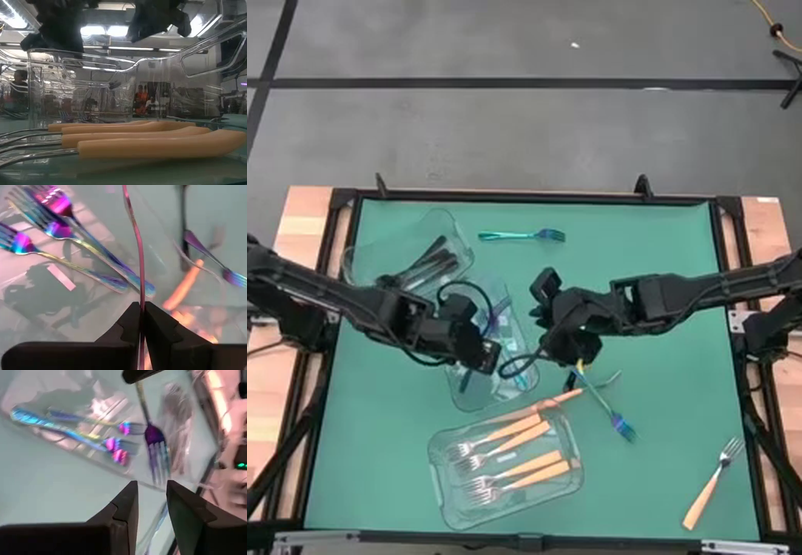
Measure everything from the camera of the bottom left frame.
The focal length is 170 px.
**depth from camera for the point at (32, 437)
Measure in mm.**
238 millimetres.

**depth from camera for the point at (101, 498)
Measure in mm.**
311 millimetres.

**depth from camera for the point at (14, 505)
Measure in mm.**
229 millimetres.

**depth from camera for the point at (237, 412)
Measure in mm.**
3117 millimetres.

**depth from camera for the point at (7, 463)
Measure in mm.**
223 millimetres.

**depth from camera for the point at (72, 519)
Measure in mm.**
279 millimetres.

